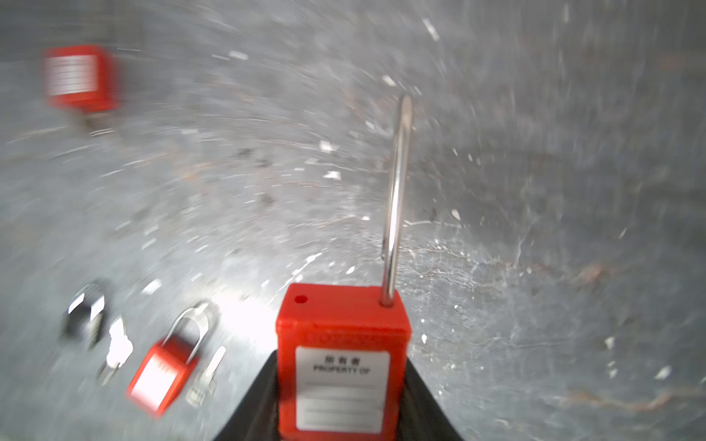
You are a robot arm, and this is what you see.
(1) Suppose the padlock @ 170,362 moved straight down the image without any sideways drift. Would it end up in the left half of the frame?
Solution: yes
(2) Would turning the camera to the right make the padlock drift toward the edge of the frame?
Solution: yes
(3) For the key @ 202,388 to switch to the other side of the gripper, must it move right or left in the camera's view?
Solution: right
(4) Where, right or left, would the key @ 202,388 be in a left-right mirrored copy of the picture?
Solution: right
